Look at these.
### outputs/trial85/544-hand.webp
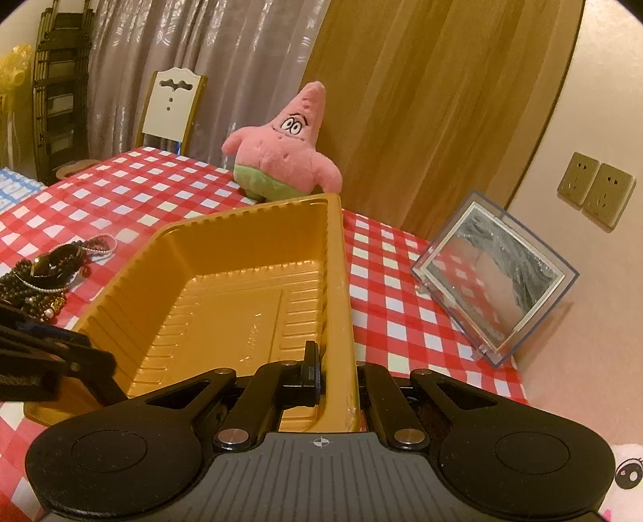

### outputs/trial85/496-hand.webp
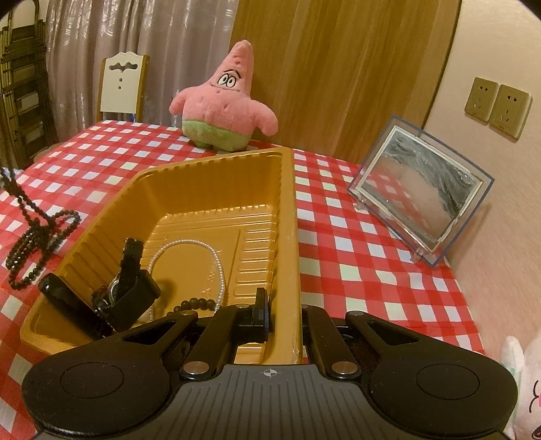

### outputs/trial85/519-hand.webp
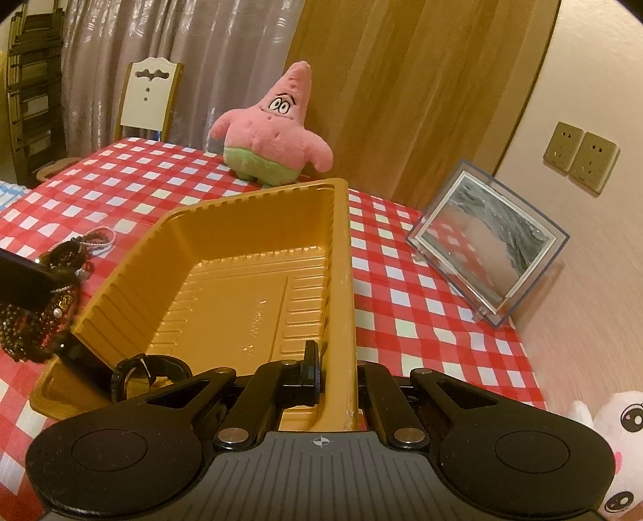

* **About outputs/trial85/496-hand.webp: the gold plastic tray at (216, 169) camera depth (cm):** 29.7
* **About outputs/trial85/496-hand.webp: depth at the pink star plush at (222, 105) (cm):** 43.2
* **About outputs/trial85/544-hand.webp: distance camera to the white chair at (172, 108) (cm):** 124.6
